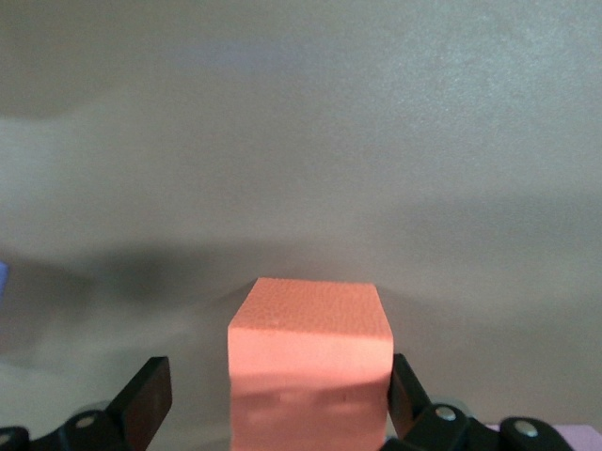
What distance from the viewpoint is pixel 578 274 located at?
0.581 ft

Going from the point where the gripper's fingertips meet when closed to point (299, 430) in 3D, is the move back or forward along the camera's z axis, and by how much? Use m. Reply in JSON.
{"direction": "back", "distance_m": 0.030}

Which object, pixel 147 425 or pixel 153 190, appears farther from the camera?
pixel 153 190

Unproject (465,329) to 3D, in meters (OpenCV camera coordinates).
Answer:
(0.083, 0.053, 0.186)

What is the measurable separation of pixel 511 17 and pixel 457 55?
2.8 centimetres

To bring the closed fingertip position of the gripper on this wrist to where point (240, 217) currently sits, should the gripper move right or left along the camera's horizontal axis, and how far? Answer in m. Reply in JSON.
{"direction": "left", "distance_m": 0.021}

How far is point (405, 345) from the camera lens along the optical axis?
0.621 ft

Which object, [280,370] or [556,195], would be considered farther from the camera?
[556,195]

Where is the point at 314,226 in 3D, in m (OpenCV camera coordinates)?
(0.006, 0.000, 0.183)

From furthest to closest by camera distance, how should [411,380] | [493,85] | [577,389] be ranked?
[577,389] > [493,85] > [411,380]

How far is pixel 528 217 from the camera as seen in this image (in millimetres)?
175

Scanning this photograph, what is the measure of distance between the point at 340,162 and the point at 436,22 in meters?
0.076

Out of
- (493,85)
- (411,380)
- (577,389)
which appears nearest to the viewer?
(411,380)

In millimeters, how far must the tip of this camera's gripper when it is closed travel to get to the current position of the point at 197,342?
58

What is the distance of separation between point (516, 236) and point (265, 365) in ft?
0.441

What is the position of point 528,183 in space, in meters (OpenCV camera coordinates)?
(0.107, -0.021, 0.172)

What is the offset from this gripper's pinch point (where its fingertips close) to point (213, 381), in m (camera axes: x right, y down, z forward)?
(-0.039, 0.026, 0.036)

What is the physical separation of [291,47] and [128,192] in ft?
0.356

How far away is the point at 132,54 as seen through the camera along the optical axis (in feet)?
0.575

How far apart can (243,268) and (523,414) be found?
167mm

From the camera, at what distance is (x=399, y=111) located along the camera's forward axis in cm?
17.1

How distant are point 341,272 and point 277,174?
59 mm

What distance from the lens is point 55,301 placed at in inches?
7.84

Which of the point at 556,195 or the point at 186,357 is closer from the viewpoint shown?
the point at 556,195

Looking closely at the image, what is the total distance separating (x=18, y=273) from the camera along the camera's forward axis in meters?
0.198

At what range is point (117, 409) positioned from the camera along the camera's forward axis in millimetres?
112

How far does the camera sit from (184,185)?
18.4cm
